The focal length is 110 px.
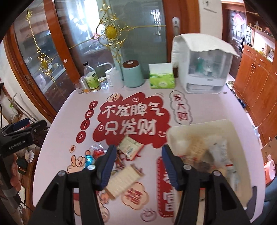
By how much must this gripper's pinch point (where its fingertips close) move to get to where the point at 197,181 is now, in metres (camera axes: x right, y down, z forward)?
(0.041, 0.009, -0.071)

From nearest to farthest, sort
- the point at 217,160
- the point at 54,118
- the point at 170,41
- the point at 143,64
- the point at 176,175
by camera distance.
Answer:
the point at 176,175
the point at 217,160
the point at 170,41
the point at 143,64
the point at 54,118

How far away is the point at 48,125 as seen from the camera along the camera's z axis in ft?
3.68

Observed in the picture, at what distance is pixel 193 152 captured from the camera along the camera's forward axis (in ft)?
0.92

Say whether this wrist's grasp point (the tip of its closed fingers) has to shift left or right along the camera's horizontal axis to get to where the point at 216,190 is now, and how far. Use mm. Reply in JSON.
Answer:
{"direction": "right", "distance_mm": 54}

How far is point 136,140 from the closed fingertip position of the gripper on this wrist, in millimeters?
248

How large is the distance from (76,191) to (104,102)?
0.44 metres

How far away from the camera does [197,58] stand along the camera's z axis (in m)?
0.34

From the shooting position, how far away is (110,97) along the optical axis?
1.822 ft

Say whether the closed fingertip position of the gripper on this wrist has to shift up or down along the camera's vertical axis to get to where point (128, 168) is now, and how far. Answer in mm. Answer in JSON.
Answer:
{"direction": "down", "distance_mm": 117}

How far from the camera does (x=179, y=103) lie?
0.46 meters

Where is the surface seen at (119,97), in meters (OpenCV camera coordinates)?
(-0.105, -0.111, 0.540)

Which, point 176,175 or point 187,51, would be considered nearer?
point 176,175

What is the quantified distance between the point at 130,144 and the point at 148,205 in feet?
0.70

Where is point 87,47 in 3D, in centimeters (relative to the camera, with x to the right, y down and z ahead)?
(-31.0, -43.1, 47.7)

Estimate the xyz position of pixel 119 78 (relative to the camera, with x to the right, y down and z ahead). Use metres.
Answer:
(-0.108, -0.229, 0.556)

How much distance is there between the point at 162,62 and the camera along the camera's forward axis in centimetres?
56.5

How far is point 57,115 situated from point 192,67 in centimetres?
81.7

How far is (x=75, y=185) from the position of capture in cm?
6.2

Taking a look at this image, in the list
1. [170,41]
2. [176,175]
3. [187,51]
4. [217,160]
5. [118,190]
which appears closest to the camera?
[176,175]

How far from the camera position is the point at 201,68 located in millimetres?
375

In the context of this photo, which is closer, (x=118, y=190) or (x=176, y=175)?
(x=176, y=175)

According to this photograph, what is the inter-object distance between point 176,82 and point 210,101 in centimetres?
22.2

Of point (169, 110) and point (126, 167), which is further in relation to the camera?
point (169, 110)

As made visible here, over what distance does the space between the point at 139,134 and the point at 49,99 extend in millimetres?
1165

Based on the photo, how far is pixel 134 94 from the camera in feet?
1.75

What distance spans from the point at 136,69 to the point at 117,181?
497mm
